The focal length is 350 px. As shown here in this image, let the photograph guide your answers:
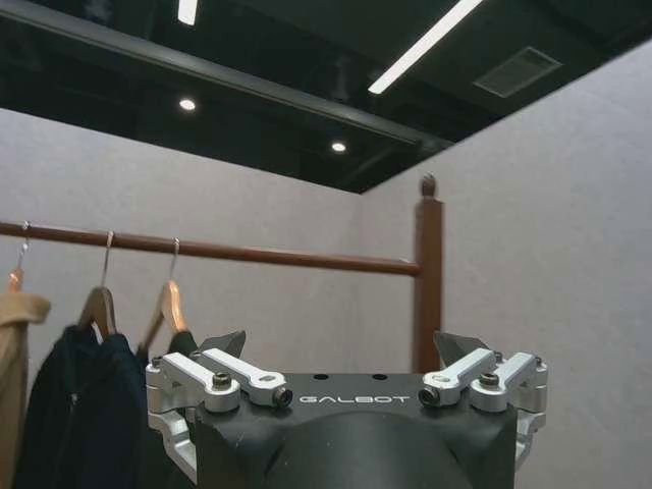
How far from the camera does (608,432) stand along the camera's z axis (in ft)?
2.162

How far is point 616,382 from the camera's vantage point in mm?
658

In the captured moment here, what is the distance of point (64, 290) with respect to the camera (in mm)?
910

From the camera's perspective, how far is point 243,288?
111.5cm

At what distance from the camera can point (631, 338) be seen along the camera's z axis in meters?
0.647
